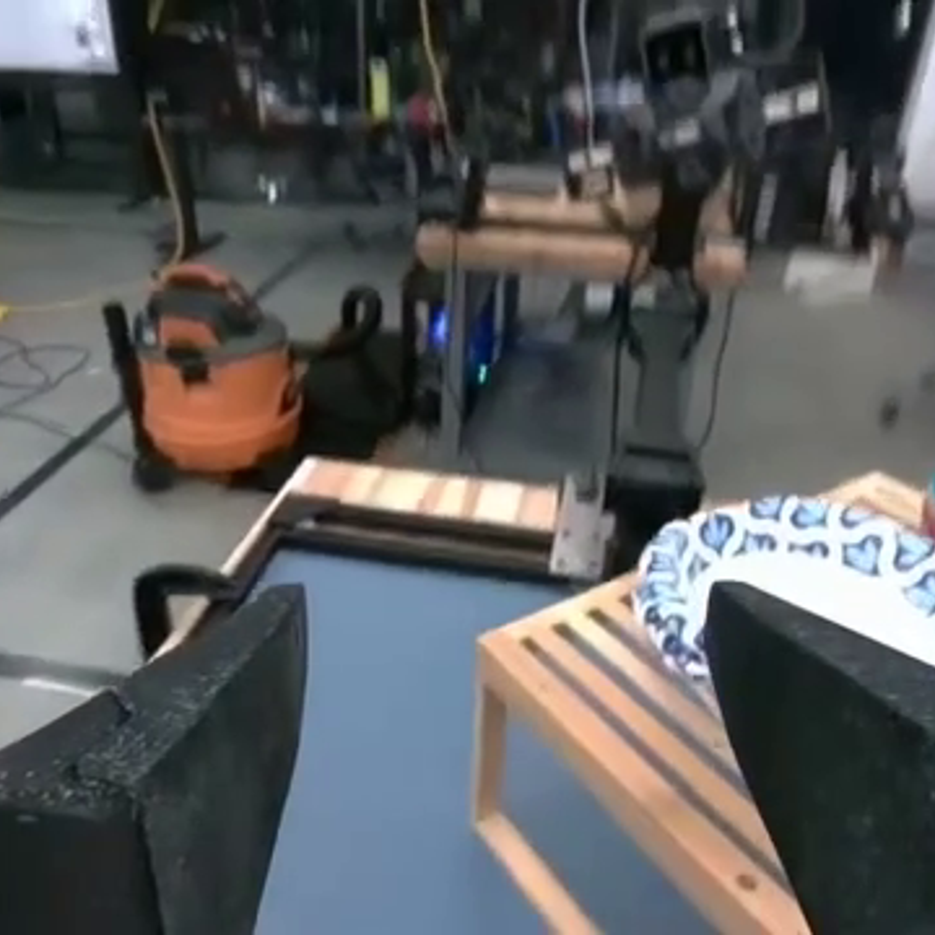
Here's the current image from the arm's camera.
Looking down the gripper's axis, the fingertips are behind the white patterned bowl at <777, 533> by 36.3 cm.
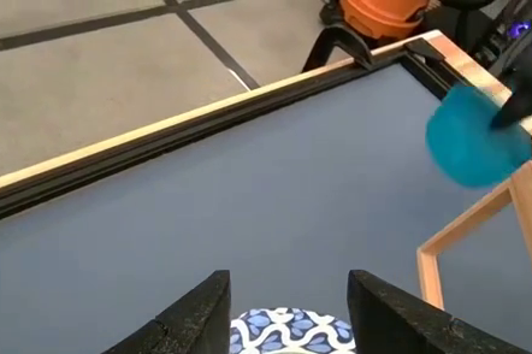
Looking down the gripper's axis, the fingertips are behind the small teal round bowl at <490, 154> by 33.4 cm.
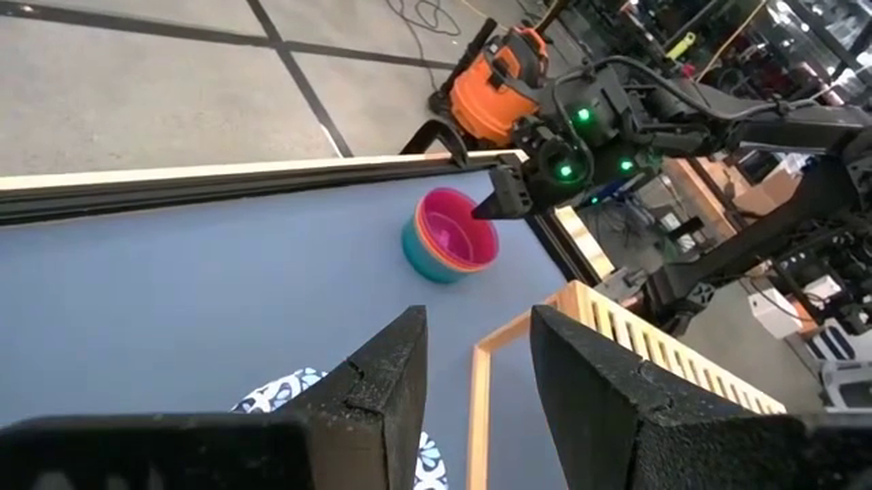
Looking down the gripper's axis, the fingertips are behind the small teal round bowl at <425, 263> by 41.8 cm.
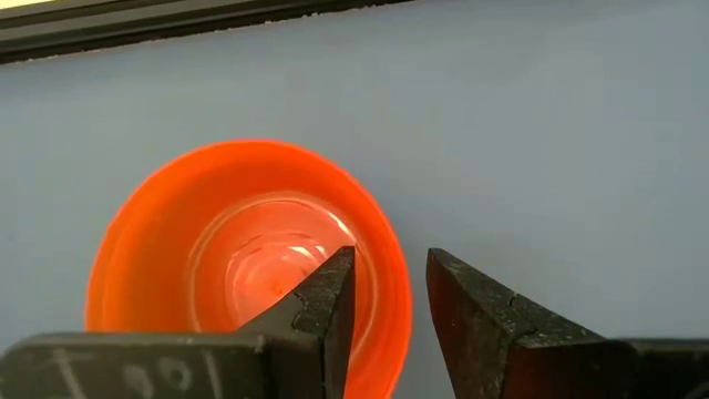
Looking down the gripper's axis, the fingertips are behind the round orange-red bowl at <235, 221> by 4.7 cm.
